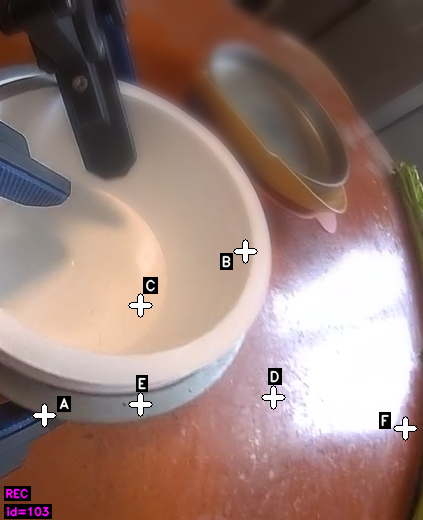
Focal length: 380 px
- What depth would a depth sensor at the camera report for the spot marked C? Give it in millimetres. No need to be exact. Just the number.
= 136
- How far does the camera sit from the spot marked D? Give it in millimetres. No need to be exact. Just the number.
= 215
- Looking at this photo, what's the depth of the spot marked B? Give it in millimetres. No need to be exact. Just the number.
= 127
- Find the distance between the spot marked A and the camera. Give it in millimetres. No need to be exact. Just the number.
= 85
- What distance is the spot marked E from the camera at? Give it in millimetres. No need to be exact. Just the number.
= 97
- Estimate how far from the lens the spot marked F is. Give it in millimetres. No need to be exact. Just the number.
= 336
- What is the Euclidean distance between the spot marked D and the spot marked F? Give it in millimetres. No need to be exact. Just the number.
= 226
